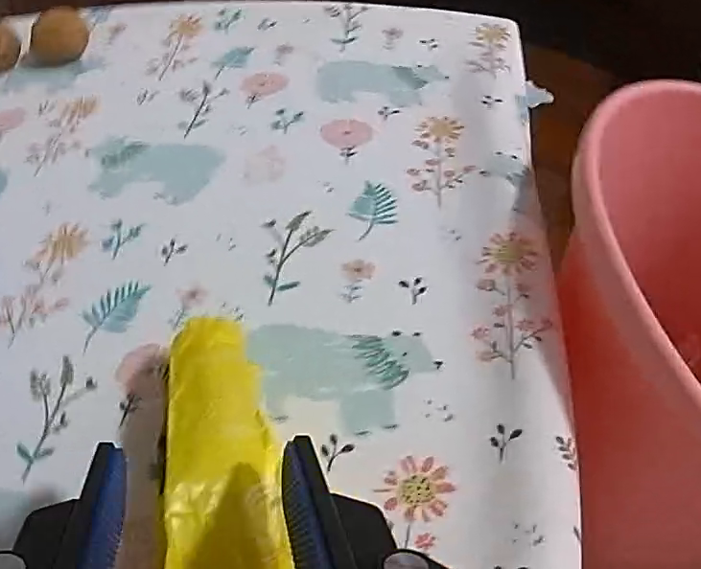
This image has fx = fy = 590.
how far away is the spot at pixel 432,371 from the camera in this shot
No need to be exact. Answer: 19 centimetres.
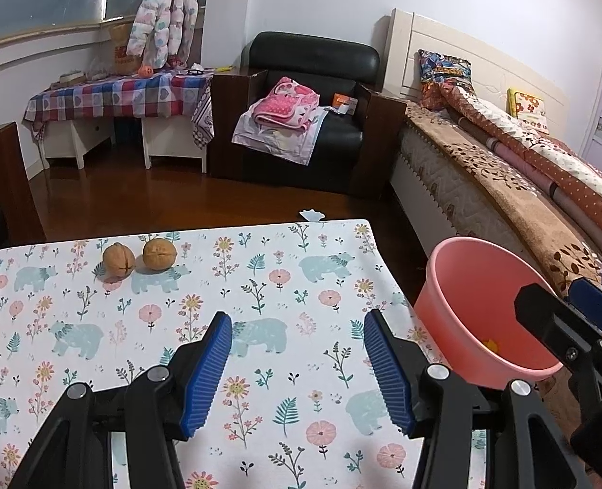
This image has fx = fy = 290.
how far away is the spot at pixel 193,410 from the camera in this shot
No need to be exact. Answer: 7 centimetres.
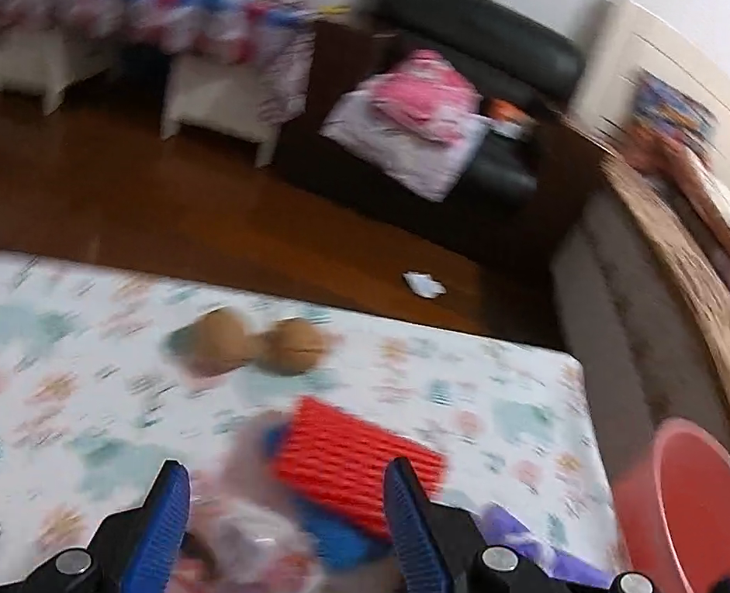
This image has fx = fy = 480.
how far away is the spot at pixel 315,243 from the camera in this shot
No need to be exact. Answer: 131 centimetres.
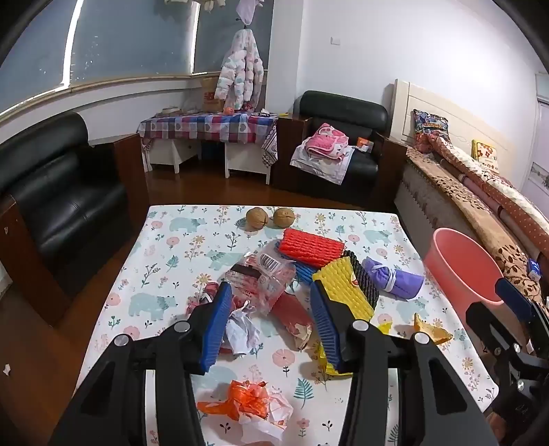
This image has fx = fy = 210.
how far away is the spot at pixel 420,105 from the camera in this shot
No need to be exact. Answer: 141 centimetres.
